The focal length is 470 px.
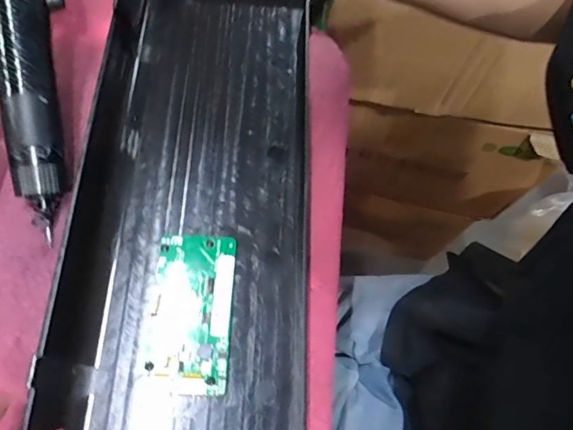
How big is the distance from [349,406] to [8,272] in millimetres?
314

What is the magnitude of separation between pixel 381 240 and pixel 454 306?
62.5cm

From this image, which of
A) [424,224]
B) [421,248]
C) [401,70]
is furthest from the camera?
[421,248]

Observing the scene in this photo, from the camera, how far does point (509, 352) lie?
15.50 inches

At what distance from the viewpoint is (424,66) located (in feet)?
1.856

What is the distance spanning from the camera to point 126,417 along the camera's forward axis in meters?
0.255

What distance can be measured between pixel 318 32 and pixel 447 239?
28.47 inches

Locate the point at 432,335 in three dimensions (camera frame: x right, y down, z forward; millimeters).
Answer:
(132, 110, 429)

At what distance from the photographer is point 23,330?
0.274 m

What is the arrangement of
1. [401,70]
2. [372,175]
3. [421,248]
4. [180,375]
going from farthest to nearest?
1. [421,248]
2. [372,175]
3. [401,70]
4. [180,375]

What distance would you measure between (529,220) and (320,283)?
0.471 meters

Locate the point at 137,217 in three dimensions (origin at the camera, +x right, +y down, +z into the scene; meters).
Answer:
(-0.099, 0.002, 0.306)

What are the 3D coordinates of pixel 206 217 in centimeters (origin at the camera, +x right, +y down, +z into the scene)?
(-5.3, 0.2, 30.9)

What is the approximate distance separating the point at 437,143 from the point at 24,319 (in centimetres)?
61.1

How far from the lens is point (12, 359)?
264 millimetres

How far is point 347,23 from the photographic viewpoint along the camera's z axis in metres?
0.509

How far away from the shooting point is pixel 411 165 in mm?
791

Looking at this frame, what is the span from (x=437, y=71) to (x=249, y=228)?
0.381 meters

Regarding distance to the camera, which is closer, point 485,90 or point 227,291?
point 227,291

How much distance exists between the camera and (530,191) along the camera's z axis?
81.8cm

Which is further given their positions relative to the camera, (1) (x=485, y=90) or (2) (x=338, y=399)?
(1) (x=485, y=90)

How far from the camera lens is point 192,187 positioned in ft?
1.058

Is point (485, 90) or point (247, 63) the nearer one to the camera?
point (247, 63)
